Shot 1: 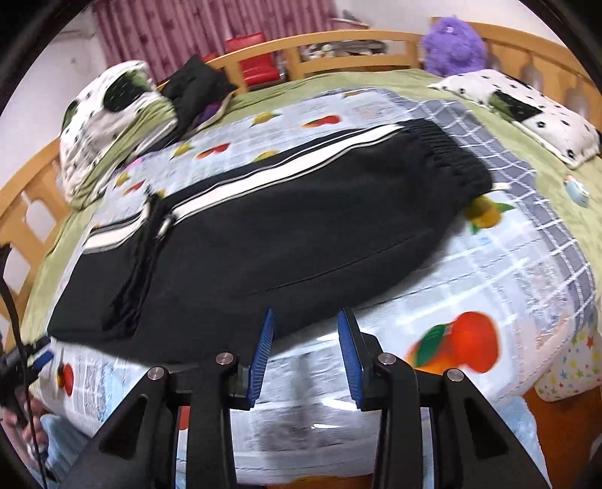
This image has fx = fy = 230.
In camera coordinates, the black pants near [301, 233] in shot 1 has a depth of nine inches.
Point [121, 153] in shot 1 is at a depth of twenty-two inches.
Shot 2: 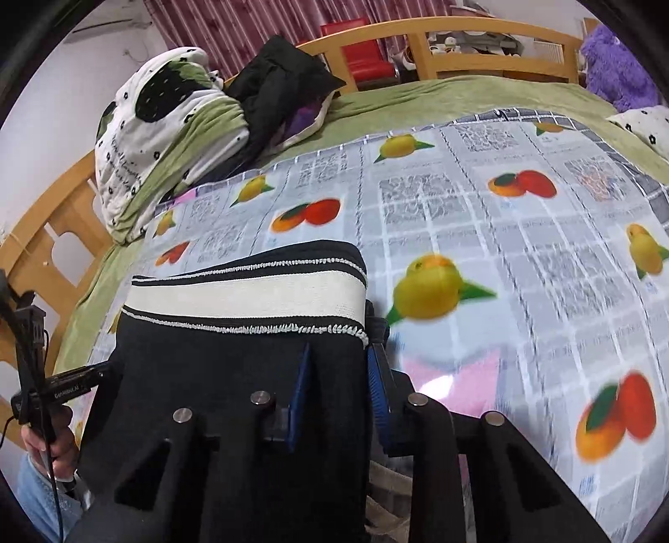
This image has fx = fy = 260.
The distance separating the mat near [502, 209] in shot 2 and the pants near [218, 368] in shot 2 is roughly eleven inches.
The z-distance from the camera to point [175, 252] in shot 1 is ten inches.
